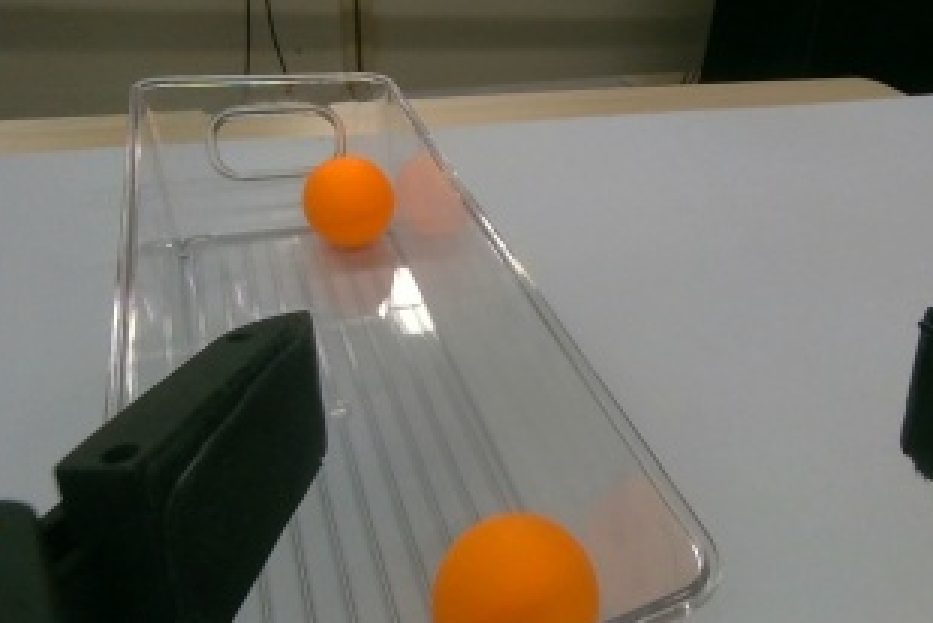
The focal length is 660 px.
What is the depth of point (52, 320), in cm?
24.9
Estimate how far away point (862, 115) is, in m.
0.545
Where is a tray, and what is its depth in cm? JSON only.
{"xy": [480, 425], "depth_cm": 23.3}
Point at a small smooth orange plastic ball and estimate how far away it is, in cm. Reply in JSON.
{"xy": [350, 200], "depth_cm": 27.7}
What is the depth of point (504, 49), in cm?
157.4
